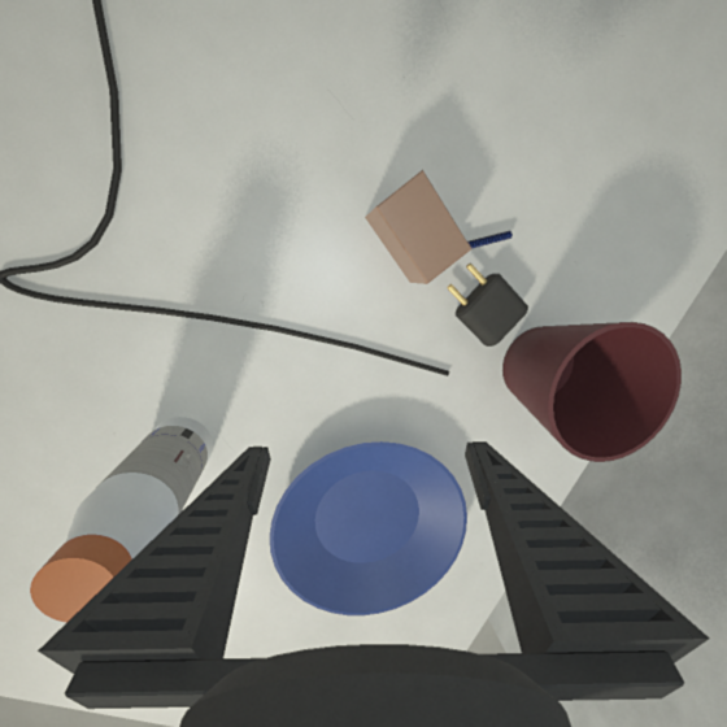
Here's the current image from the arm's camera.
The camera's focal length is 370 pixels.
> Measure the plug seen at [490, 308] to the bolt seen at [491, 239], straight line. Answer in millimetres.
~47 mm
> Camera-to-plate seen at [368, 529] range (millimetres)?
~293 mm
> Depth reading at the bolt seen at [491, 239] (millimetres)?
~248 mm
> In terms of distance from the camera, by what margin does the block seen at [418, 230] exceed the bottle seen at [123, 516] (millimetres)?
~47 mm
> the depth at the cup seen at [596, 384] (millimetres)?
~266 mm
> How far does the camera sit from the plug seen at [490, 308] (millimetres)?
~248 mm
